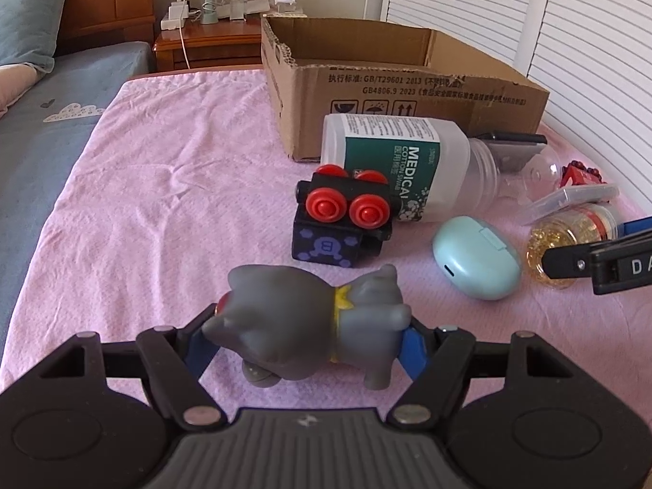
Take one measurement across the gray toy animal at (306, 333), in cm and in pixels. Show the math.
Physical size ≈ 4.0 cm
Opposite edges: (306, 271), (306, 377)
Size in pixels = 377 − 271 = 106 px
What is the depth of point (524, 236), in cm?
22.9
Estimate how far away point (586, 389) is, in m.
0.055
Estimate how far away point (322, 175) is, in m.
0.185
